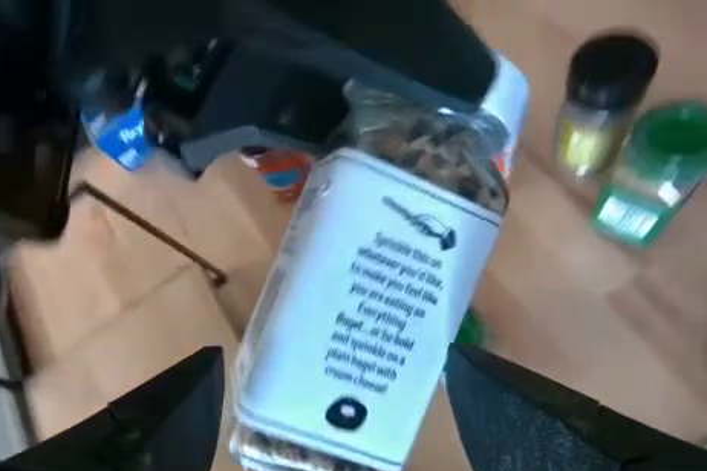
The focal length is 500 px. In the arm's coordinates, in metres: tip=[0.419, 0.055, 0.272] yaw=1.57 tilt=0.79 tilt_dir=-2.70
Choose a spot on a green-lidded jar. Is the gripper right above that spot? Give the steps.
Green-lidded jar: at (680, 142)
Spot straight below the gripper: (339, 365)
Offset right in the picture: about 0.134 m
Offset up in the picture: about 0.135 m
Picture right, in the arm's axes = (cos(yaw), sin(yaw)) = (cos(1.57), sin(1.57)) = (0.001, 1.000)
Picture up, in the arm's axes = (-sin(yaw), cos(yaw)) = (-1.000, 0.001)
Move = offset right * picture right + offset up * picture up = 0.134 * (0.001, 1.000) + 0.135 * (-1.000, 0.001) = (-0.135, 0.134) m
Goal = tip + move = (0.419, 0.055) + (-0.135, 0.134) = (0.284, 0.189) m
Length of the move = sqrt((-0.135)^2 + 0.134^2) = 0.190 m
Lined up (within 0.02 m)? 0.190 >= 0.02, so no
